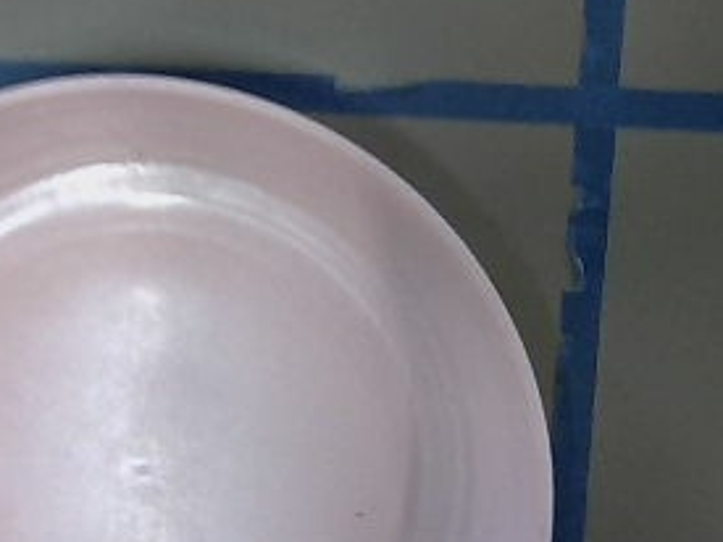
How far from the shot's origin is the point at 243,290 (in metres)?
0.309

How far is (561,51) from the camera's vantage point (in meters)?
0.297

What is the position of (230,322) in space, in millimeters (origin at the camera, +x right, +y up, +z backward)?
(-33, -13, -311)

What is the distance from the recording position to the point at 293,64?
0.302 meters

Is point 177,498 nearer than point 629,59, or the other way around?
point 629,59

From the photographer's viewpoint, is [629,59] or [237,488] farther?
[237,488]

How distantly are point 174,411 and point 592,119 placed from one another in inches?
5.07

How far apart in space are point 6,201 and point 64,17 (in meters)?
0.048

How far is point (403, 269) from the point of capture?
0.307 meters

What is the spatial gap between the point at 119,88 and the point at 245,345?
0.073 metres

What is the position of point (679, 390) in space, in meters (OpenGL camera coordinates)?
(0.080, -0.030, -0.310)

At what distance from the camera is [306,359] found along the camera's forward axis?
0.311 meters

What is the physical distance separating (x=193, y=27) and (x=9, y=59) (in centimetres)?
4.8

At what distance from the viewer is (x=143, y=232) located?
0.307m

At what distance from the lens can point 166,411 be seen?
0.315 metres

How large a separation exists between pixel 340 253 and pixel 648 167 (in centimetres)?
7.9

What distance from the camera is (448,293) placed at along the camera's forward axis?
303mm

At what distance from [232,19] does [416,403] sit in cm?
10.8

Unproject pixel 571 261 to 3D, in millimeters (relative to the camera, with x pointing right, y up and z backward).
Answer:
(53, 2, -306)

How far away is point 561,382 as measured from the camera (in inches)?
12.25
